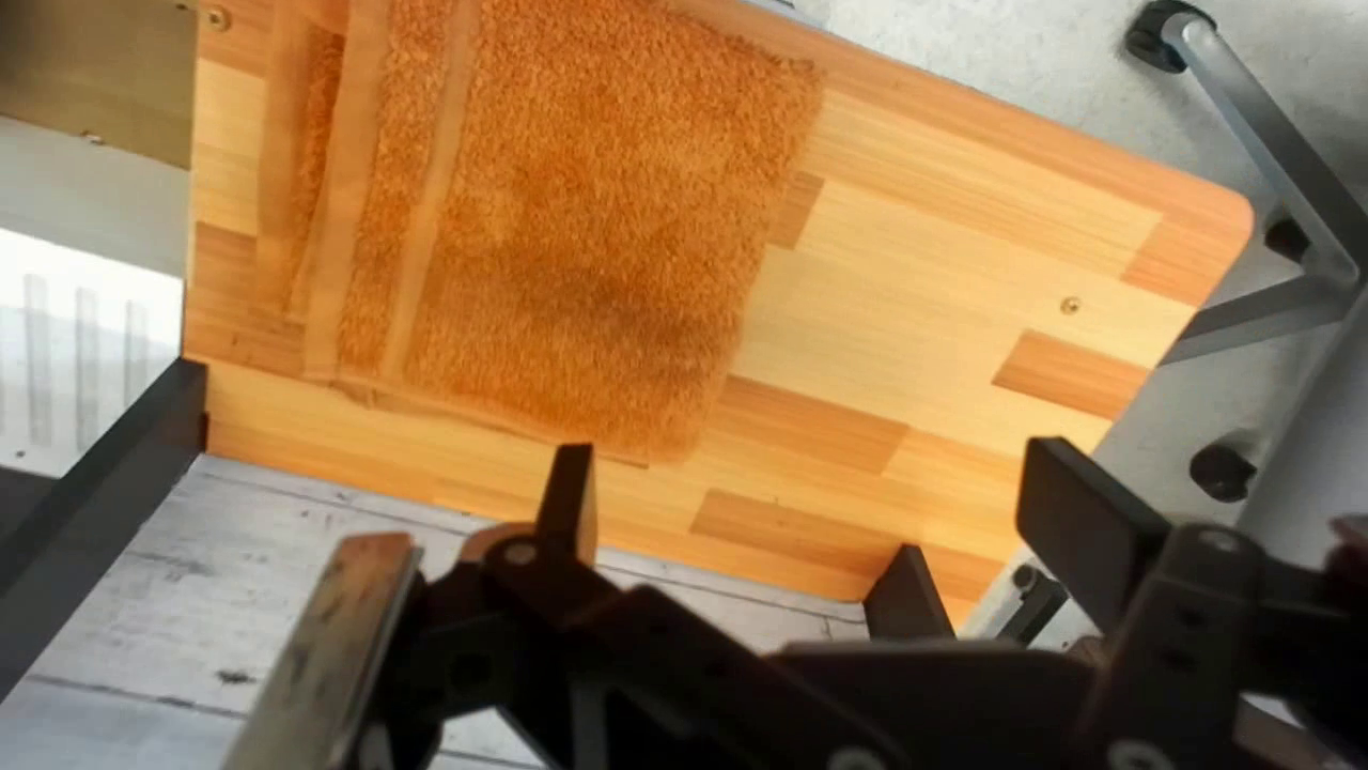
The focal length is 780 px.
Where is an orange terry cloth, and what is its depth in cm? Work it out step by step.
Pixel: (543, 279)
Endpoints: (356, 153), (758, 263)
Apparent span = sqrt((758 - 356)^2 + (263 - 153)^2) = 417 px
Real span: about 15.5 cm
Depth = focal length * real span / apparent span = 780 * 15.5 / 417 = 29.0 cm
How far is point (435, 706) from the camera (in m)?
0.101
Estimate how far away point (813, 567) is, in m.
0.389
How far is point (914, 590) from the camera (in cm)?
36.9
